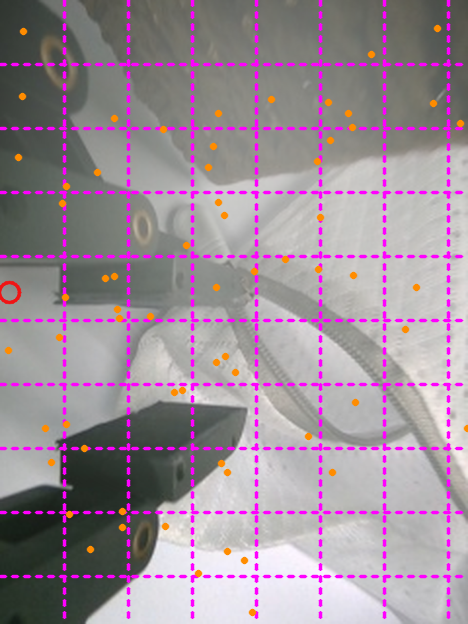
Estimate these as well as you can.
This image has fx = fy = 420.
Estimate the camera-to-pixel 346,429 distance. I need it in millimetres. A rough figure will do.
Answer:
166 millimeters
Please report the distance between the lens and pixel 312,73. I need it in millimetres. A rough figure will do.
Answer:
69 millimeters
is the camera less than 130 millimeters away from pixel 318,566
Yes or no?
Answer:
No
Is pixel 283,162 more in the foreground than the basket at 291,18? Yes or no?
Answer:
No
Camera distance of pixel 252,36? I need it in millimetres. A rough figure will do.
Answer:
73 millimeters
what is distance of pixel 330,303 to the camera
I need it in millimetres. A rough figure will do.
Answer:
104 millimeters
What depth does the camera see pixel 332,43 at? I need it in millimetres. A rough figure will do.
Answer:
63 millimeters
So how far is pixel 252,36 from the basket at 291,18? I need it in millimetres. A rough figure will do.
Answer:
10 millimeters
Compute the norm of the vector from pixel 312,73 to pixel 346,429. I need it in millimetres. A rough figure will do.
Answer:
133 millimeters
